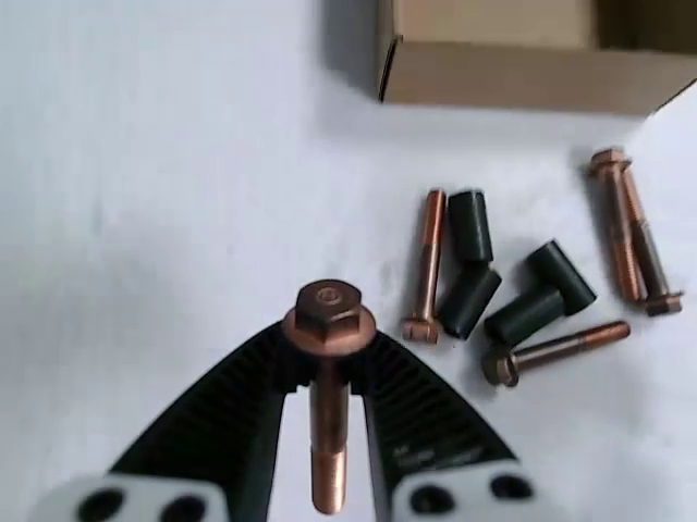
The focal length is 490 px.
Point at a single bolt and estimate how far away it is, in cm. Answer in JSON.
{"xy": [425, 268], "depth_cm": 23.5}
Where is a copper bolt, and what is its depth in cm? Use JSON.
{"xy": [326, 424], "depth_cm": 12.9}
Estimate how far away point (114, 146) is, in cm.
24.5
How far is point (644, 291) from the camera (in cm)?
24.5
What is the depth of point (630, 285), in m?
0.24
